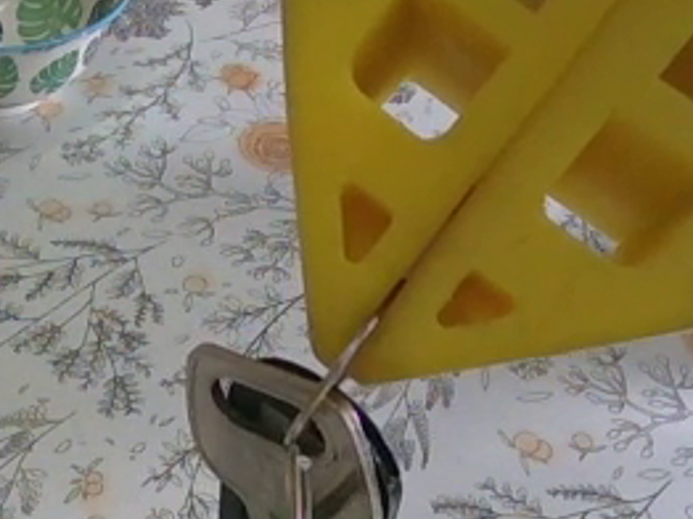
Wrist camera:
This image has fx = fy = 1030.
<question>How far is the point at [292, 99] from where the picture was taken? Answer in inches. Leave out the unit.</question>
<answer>3.5</answer>
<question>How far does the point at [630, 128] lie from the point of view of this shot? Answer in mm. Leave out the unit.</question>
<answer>82</answer>
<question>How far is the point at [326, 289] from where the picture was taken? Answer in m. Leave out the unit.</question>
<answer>0.091</answer>
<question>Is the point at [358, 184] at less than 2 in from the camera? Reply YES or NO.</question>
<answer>NO</answer>
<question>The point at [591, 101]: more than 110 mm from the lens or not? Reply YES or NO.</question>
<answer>NO</answer>
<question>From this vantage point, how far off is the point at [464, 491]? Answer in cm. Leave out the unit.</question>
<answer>33.6</answer>
